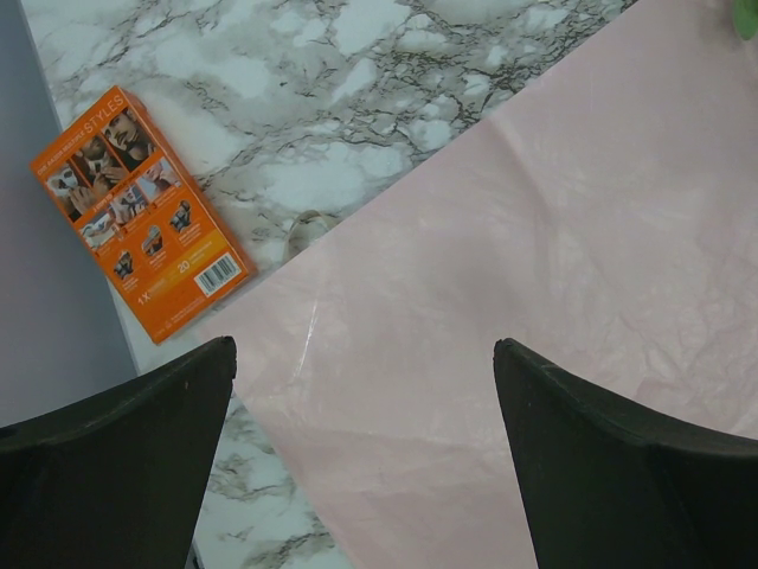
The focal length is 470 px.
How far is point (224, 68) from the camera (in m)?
0.36
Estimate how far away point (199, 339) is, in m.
0.35
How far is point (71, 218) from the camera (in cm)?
36.0
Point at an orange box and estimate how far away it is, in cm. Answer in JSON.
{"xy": [143, 213], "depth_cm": 35.2}
